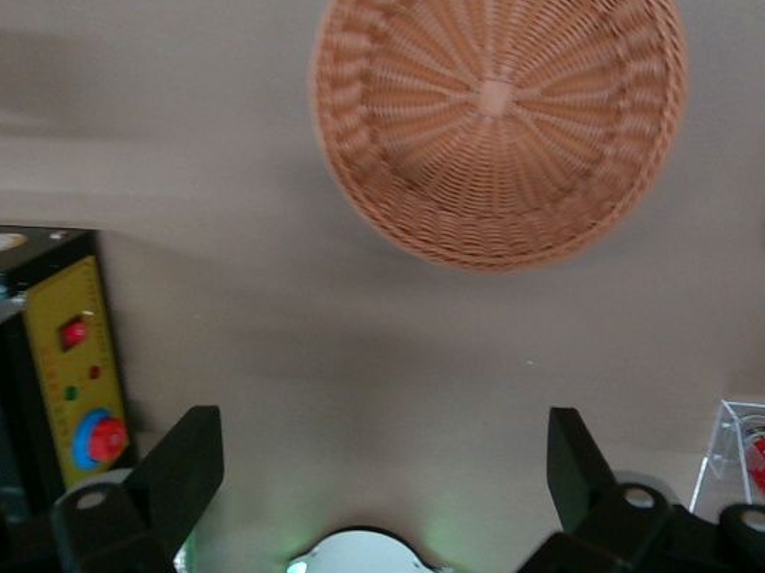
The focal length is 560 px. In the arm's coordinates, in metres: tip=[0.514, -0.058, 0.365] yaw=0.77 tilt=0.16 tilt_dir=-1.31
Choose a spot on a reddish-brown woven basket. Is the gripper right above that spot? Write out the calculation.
Reddish-brown woven basket: at (501, 60)
Going straight down, the gripper lands at: (445, 178)
Gap right in the picture ≈ 0.048 m
Gap up in the picture ≈ 0.101 m
Picture right, in the arm's axes = (cos(yaw), sin(yaw)) = (cos(0.77), sin(0.77)) = (0.718, 0.696)
Picture up, in the arm's axes = (-sin(yaw), cos(yaw)) = (-0.696, 0.718)
Move = gap right × picture right + gap up × picture up = 0.048 × (0.718, 0.696) + 0.101 × (-0.696, 0.718) = (-0.036, 0.106) m
Target = tip + move = (0.514, -0.058) + (-0.036, 0.106) = (0.478, 0.048) m
Distance to move = √((-0.036)² + 0.106²) = 0.112 m
Lined up (within 0.02 m)? 0.112 ≥ 0.02, so no
